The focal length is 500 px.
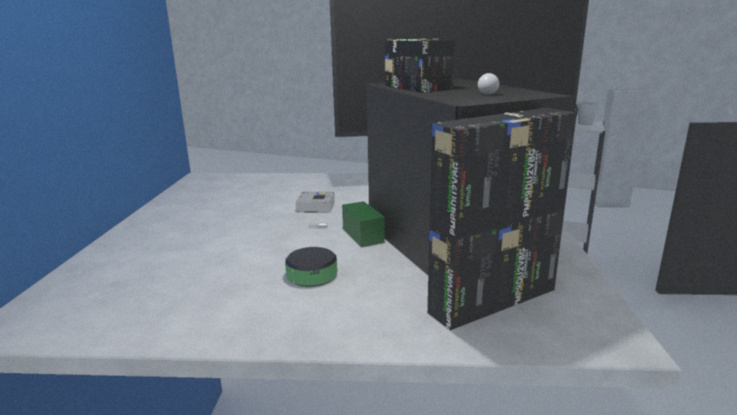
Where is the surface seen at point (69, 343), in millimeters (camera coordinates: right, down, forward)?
(-396, 180, 663)

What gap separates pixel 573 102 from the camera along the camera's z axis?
1.16 metres

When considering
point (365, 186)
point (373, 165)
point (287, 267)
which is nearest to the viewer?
point (287, 267)

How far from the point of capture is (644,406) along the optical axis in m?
1.60

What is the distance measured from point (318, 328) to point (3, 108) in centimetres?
58.1

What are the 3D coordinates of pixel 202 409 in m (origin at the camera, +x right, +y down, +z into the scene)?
(-0.508, 0.619, 1.531)

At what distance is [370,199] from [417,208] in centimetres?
19.7

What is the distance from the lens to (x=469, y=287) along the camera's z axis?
0.67m

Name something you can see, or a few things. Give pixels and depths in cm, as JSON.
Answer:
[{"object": "box", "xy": [315, 202], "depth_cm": 109.9}, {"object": "can", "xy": [311, 266], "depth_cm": 78.5}, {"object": "ball", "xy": [488, 84], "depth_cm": 75.1}]

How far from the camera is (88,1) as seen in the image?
0.96 meters

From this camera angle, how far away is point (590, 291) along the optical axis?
768mm

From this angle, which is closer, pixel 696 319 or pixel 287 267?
pixel 287 267

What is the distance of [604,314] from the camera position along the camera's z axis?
70.7cm

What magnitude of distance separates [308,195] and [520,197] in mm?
580

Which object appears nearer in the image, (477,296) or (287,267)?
(477,296)

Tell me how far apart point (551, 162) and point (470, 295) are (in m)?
0.21

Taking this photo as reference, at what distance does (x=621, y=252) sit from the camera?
2.67 meters

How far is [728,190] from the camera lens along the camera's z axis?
2.07 m
